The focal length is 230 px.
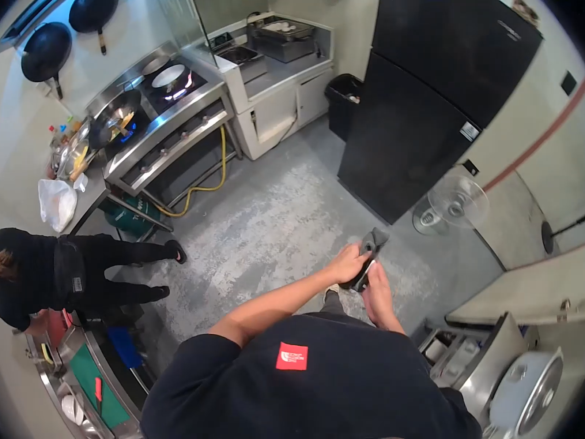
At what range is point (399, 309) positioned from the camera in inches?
51.02

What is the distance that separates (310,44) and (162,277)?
205.2 cm

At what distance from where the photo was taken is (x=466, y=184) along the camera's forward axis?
107.4 cm

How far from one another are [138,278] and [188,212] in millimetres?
653

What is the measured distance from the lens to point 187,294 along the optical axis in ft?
4.553

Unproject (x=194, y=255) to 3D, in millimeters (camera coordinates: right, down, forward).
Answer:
(-704, 256, 1492)

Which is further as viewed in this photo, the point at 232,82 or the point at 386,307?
the point at 232,82

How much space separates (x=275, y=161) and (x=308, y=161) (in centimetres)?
25.8

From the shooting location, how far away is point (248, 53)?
1.187 metres

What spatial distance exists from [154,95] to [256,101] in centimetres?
61.5

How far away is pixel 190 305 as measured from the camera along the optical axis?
1.363 metres

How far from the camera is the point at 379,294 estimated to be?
0.389 metres

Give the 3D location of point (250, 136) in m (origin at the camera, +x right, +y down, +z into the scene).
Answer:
(-0.281, -0.570, 1.459)

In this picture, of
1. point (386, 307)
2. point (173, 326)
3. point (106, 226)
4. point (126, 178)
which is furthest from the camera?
point (106, 226)

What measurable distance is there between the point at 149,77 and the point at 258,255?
139.4 cm

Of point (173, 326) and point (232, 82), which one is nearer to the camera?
point (232, 82)

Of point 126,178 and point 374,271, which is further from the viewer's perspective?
point 126,178

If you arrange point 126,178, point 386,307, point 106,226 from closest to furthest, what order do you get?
point 386,307 < point 126,178 < point 106,226

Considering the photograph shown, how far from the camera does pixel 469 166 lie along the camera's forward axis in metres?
1.122

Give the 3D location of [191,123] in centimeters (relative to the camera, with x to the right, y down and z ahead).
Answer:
(-51.9, -50.8, 100.9)

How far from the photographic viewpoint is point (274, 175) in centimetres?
167.2

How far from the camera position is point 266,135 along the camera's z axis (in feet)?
5.128

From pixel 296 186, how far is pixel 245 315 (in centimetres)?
133.8
